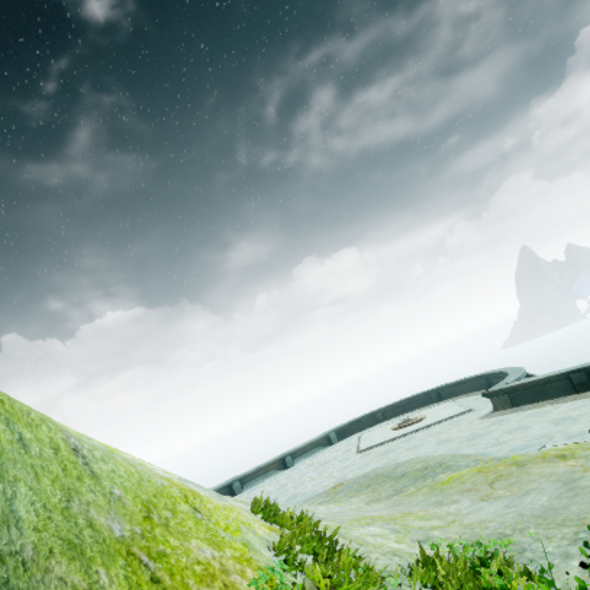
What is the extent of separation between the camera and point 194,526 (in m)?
4.88

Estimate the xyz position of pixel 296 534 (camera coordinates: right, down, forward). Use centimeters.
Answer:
(1, 299, 549)

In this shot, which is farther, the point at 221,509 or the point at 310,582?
the point at 221,509

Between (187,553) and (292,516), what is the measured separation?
206cm

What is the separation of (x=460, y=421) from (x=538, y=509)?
13.7 m

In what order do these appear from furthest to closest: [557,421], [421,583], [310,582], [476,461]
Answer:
[557,421], [476,461], [421,583], [310,582]

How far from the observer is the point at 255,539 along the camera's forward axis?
17.2 feet

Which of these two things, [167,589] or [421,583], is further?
[421,583]

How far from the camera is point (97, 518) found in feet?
13.7

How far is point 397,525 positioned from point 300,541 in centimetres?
345

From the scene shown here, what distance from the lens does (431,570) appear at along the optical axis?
18.1ft

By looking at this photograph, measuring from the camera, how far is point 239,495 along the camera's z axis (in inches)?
930

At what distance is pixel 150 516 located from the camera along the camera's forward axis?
4579mm

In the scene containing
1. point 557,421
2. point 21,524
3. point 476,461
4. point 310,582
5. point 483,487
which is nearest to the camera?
point 21,524

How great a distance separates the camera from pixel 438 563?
561 cm

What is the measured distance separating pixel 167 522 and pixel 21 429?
1830 mm

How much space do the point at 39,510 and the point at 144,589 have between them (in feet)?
3.91

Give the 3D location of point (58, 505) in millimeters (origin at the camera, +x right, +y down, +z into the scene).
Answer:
(-2266, 2028, 4084)

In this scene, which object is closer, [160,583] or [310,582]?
[160,583]

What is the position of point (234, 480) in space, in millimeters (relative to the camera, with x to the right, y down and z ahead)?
(-3355, 10189, 24067)

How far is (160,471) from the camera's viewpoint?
5.95 metres

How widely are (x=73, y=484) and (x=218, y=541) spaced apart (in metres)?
1.68

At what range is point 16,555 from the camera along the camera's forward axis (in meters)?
3.50
